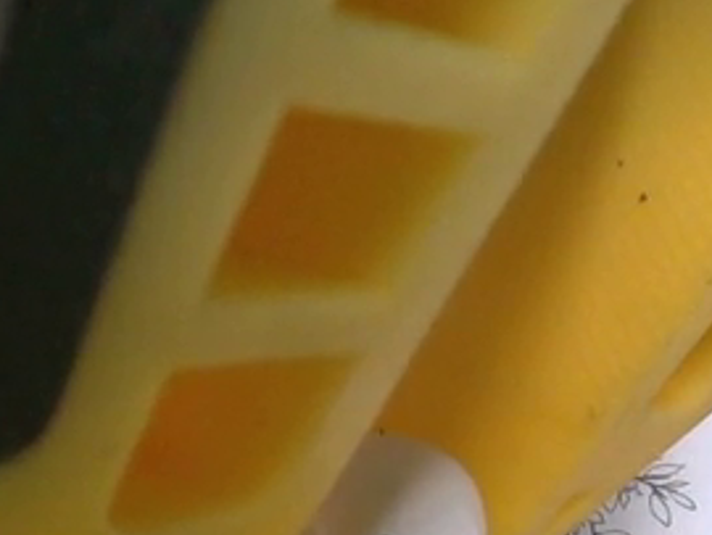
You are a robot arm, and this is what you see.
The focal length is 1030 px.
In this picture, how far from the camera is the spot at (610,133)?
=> The estimated depth of the spot at (610,133) from the camera is 3.0 inches.
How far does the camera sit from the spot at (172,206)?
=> From the viewpoint of this photo, the spot at (172,206) is 1.2 inches away.
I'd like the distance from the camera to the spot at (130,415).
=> Along the camera's viewing axis, the spot at (130,415) is 1.4 inches out.
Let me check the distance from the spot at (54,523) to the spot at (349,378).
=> Measured in 3D, the distance from the spot at (54,523) to the spot at (349,378) is 0.5 inches.
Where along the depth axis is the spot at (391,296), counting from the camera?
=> The camera's distance to the spot at (391,296) comes out to 1.6 inches.
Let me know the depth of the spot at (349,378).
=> The spot at (349,378) has a depth from the camera of 1.7 inches.
